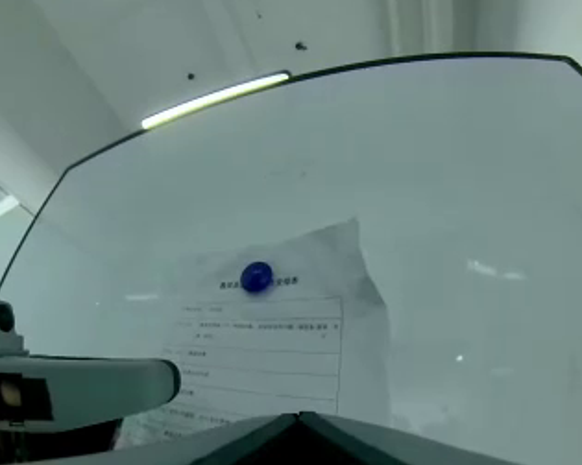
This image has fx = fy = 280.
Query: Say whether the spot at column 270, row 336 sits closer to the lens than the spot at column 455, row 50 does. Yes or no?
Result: Yes
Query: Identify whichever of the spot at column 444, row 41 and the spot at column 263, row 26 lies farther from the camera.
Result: spot at column 263, row 26
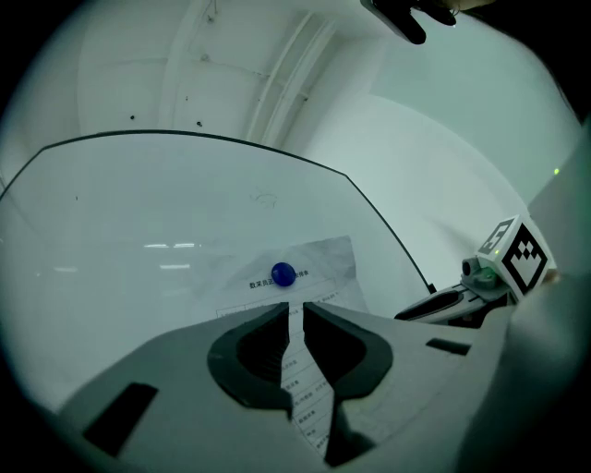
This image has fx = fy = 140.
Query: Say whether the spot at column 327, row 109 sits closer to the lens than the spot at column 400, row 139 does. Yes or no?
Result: No
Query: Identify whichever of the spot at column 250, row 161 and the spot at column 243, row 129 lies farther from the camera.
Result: spot at column 243, row 129
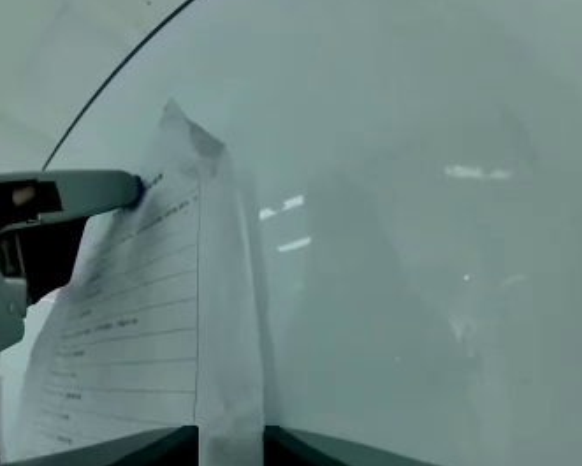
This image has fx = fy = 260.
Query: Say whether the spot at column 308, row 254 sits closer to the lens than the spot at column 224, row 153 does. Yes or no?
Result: Yes
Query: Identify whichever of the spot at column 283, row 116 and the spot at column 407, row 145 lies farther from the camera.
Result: spot at column 283, row 116
